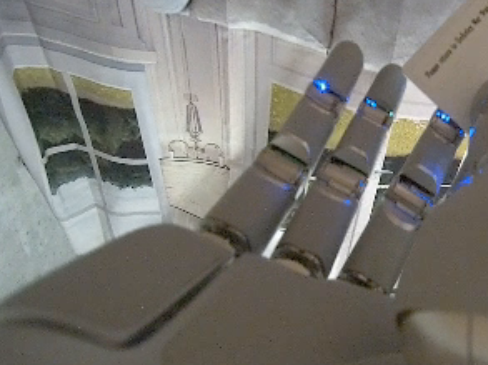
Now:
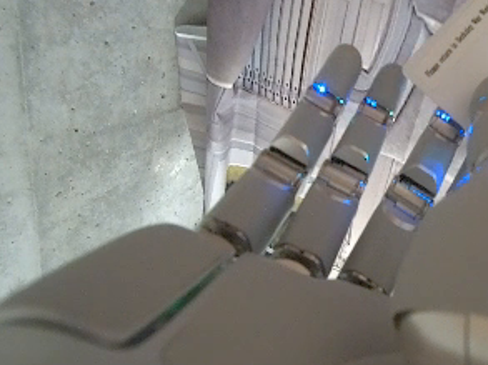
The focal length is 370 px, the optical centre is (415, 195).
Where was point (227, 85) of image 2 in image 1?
out of view
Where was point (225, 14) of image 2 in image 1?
out of view
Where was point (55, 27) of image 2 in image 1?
out of view
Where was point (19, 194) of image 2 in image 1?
out of view
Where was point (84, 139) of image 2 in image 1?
out of view
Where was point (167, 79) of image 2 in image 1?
out of view
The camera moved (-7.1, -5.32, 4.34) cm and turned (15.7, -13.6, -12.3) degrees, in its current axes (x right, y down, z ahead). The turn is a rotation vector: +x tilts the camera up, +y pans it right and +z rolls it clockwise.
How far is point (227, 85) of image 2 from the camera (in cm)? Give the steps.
Match in image 1: out of view, so can't triangulate
Estimated depth ≈ 52.0 cm
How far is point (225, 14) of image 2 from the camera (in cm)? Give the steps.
Match in image 1: out of view, so can't triangulate
Estimated depth ≈ 47.8 cm
